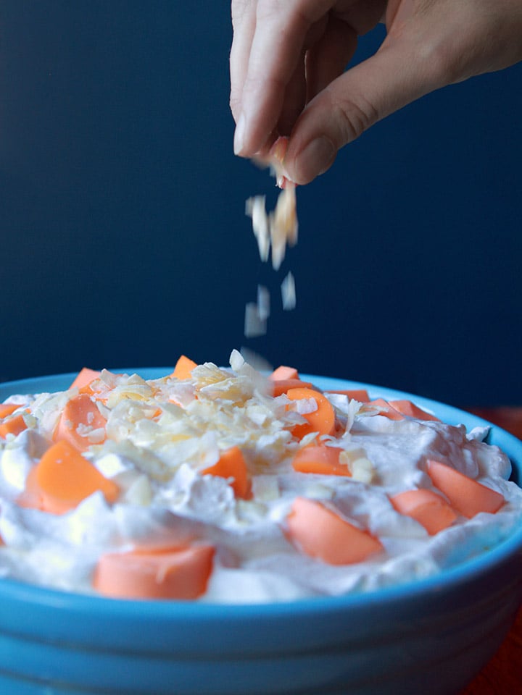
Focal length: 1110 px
- est. length of the toasted coconut flake located at <259, 224>: 0.021 meters
- the toasted coconut flake located at <259, 224> depth (from camera): 0.354 meters
